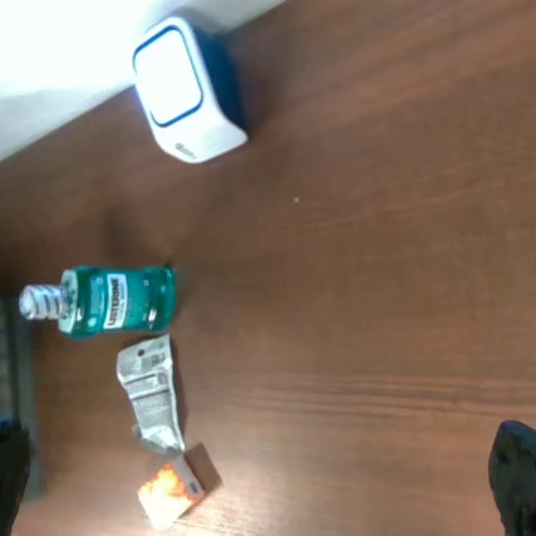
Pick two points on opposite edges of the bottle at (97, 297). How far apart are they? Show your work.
Real size ≈ 6.8 cm
Edge pixels: (97, 268), (97, 334)
Size in the image = 334 - 268 = 66 px
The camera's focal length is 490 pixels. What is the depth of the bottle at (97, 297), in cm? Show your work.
Depth = focal length * real size / size in the image = 490 * 6.8 / 66 = 50.5 cm
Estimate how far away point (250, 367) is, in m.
0.51
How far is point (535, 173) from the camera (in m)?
0.36
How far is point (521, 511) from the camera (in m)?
0.08
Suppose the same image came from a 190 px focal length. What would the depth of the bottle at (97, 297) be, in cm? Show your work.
Depth = focal length * real size / size in the image = 190 * 6.8 / 66 = 19.6 cm
